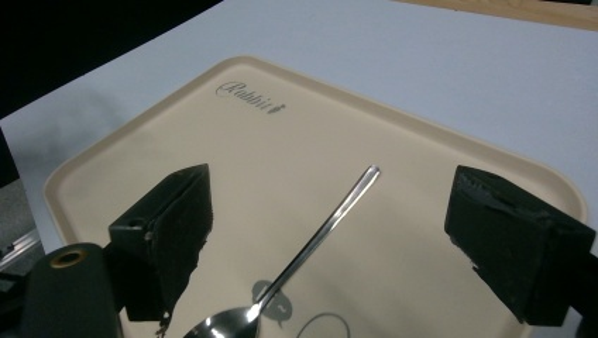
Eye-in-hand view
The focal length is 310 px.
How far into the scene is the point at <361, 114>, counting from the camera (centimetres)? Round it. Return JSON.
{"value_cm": 29}
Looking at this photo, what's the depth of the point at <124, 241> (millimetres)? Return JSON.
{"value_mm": 64}
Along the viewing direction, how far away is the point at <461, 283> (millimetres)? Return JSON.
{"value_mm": 175}
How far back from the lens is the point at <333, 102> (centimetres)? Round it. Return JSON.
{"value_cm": 31}
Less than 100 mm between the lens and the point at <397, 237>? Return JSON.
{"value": false}
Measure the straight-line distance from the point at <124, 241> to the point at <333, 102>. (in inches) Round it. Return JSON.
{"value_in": 10}
